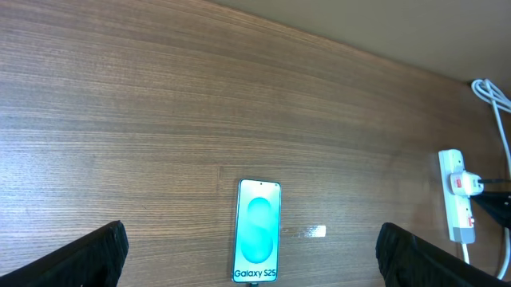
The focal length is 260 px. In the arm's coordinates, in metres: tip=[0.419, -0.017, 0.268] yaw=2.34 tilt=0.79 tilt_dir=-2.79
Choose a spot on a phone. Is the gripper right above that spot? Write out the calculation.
Phone: at (258, 216)
Spot straight below the gripper: (174, 216)
Offset right in the image ~ 0.120 m
Offset up in the image ~ 0.001 m
Image right, in the arm's axes = (cos(yaw), sin(yaw)) = (cos(2.34), sin(2.34)) = (-0.696, 0.718)
Image up, in the arm's axes = (-sin(yaw), cos(yaw)) = (-0.718, -0.696)
Move = offset right * image right + offset up * image up = 0.120 * (-0.696, 0.718) + 0.001 * (-0.718, -0.696) = (-0.084, 0.085) m
Goal = tip + move = (0.419, -0.017) + (-0.084, 0.085) = (0.335, 0.068) m
Distance to move = sqrt((-0.084)**2 + 0.085**2) = 0.120 m
Lined up (within 0.02 m)? 0.120 >= 0.02, so no
